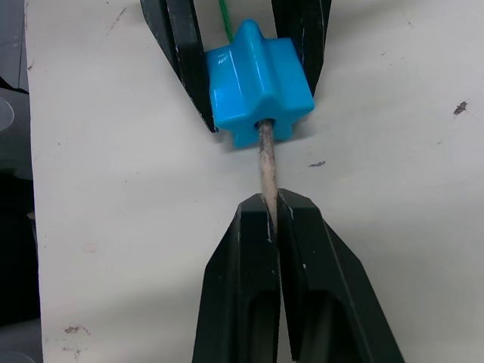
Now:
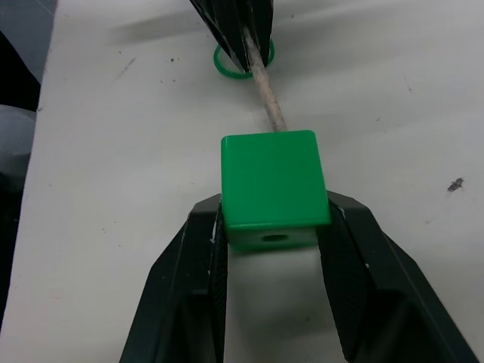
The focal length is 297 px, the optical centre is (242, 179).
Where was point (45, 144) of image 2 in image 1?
[44, 104]
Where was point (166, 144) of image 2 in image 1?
[177, 92]
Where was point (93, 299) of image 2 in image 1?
[129, 247]
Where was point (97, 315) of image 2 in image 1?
[136, 262]
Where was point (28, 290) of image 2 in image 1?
[58, 247]
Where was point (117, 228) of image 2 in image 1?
[141, 178]
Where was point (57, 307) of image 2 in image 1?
[93, 259]
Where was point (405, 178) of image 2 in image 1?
[415, 105]
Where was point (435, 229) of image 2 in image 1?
[447, 148]
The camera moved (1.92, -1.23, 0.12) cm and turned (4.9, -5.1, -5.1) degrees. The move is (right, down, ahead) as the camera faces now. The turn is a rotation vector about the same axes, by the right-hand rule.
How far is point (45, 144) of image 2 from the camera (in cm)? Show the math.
In image 1: (44, 104)
Lens distortion: small
Corrected for the turn = (44, 104) rotated by (-4.9, 5.1, 5.1) degrees = (89, 119)
Disparity in x = 89 − 45 = 44 px
Pixels from centre = 89 − 242 = -153 px
Depth = (focal length × move right − pixels from centre × move ahead) ÷ disparity = (297 × 1.92 − (-153) × 0.12) ÷ 44 = (570.24 − (-18.36)) ÷ 44 = 588.6 ÷ 44 = 13.4 cm
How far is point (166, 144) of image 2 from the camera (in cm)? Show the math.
In image 1: (177, 92)
Lens distortion: small
Corrected for the turn = (177, 92) rotated by (-4.9, 5.1, 5.1) degrees = (212, 116)
Disparity in x = 212 − 166 = 46 px
Pixels from centre = 212 − 242 = -30 px
Depth = (focal length × move right − pixels from centre × move ahead) ÷ disparity = (297 × 1.92 − (-30) × 0.12) ÷ 46 = (570.24 − (-3.6)) ÷ 46 = 573.84 ÷ 46 = 12.5 cm
